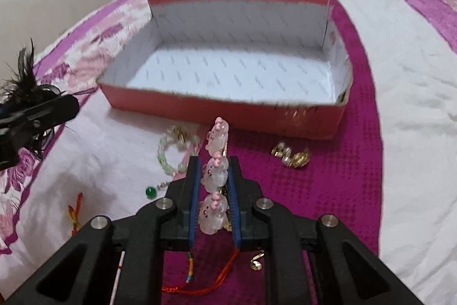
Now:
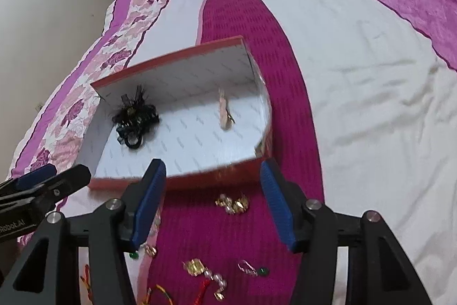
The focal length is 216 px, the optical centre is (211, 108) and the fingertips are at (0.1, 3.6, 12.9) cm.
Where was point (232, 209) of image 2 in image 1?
[290, 161]
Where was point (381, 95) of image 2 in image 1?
[434, 102]
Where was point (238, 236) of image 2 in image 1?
[293, 190]
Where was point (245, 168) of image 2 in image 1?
[318, 117]
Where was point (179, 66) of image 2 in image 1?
[254, 7]
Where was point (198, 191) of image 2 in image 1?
[252, 134]
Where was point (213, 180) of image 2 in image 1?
[280, 120]
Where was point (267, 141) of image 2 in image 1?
[346, 94]
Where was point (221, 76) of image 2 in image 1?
[292, 32]
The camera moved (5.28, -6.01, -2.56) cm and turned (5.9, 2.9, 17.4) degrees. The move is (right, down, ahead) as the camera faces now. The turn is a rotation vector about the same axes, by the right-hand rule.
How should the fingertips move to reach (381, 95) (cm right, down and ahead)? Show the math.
In image 1: (434, 102)
Lens distortion: too large to triangulate
Depth by eye ≈ 20.7 cm
Right of the camera ≈ 21.3 cm
Down from the camera ≈ -1.6 cm
From the fingertips = (right, down, depth) − fingertips = (21.3, -1.6, 20.7) − (0.1, 3.6, 12.9) = (21.2, -5.2, 7.8) cm
Between the fingers? no
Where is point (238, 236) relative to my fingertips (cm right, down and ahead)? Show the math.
In image 1: (293, 190)
Lens distortion: too large to triangulate
Depth by eye ≈ 17.8 cm
Right of the camera ≈ 2.6 cm
Down from the camera ≈ 12.2 cm
From the fingertips = (right, down, depth) − fingertips = (2.6, 12.2, 17.8) − (0.1, 3.6, 12.9) = (2.5, 8.6, 4.9) cm
Between the fingers? no
